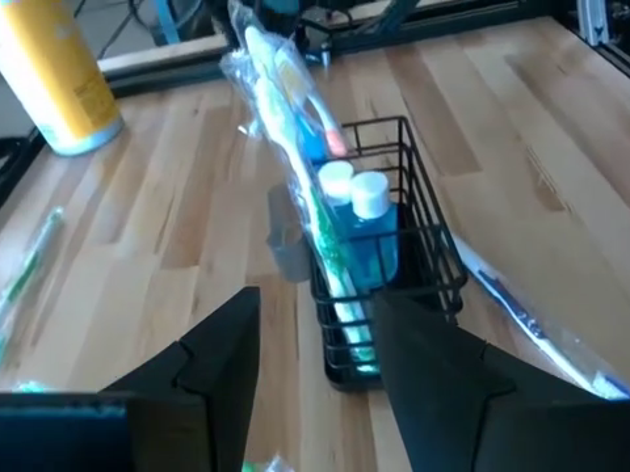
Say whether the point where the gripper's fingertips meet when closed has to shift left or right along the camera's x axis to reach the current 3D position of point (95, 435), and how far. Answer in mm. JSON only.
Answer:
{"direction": "left", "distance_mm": 19}

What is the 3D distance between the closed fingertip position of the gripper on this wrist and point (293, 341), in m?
0.238

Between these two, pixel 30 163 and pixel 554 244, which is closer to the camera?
pixel 554 244

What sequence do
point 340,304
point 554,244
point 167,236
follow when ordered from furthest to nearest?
point 167,236 > point 554,244 > point 340,304

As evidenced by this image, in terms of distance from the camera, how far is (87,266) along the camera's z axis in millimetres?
425

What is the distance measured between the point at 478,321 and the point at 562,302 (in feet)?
0.200

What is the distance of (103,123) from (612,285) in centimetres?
60.9

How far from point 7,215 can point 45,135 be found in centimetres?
13.4

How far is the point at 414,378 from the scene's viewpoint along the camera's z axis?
8.2cm

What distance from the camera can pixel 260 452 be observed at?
27.9 centimetres

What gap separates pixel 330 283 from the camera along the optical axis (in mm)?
248

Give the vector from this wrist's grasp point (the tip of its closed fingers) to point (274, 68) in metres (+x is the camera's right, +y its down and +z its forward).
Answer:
(-0.022, -0.109, 0.116)

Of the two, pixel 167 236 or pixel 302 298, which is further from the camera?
pixel 167 236

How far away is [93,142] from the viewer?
1.906ft

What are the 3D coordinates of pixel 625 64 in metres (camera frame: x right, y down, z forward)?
(0.356, -0.198, 0.521)

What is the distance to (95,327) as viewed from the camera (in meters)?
0.368

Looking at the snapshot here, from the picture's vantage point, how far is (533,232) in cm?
37.1

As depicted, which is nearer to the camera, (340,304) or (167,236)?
(340,304)

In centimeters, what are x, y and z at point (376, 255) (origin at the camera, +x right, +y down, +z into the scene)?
(4.1, 1.3, 29.6)

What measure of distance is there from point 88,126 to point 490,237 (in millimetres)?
525

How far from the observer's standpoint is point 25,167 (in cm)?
58.0

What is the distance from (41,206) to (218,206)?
246 mm

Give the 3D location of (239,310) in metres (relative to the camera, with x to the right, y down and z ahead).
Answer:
(-0.016, 0.016, 0.089)

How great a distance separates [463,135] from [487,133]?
0.97 inches

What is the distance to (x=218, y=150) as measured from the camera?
552 mm

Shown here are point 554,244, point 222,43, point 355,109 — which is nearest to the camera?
point 554,244

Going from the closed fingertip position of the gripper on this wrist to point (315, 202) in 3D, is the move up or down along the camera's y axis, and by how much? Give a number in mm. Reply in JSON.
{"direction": "up", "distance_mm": 38}
